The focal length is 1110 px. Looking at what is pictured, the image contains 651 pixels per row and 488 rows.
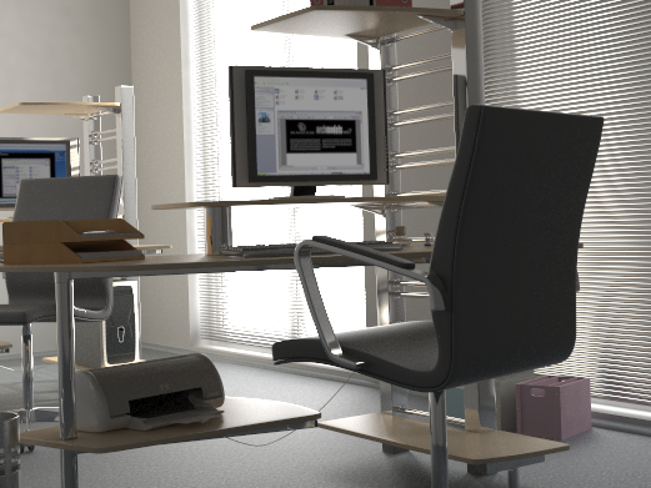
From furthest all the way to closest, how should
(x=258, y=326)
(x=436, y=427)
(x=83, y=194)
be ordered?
(x=258, y=326) → (x=83, y=194) → (x=436, y=427)

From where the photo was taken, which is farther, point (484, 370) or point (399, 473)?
point (399, 473)

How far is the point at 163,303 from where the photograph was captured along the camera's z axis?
7546 mm

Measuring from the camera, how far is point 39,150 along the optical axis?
585cm

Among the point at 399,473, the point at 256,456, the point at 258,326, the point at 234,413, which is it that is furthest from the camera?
the point at 258,326

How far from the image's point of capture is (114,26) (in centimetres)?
779

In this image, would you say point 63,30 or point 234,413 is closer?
point 234,413

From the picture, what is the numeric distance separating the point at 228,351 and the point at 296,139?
3.56 meters

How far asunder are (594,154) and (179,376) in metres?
1.35

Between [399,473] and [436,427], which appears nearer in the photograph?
[436,427]

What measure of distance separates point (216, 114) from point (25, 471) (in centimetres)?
365

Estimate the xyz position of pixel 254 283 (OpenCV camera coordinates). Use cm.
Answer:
(-42, 23, 662)

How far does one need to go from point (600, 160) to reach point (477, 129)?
2152 millimetres

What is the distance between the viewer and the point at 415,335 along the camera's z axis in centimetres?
268

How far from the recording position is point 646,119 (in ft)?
13.2

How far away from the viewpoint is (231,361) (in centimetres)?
668

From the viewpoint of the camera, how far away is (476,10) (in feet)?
11.5

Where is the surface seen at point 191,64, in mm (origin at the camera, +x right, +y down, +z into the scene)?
(-860, -1165, 7219)

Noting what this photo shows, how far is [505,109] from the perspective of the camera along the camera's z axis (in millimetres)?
2260

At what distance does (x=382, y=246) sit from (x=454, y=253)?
2.43 ft

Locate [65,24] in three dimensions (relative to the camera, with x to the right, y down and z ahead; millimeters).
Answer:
(-1749, -1489, 7606)

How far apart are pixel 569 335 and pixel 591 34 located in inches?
78.5

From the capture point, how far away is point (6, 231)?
310 cm
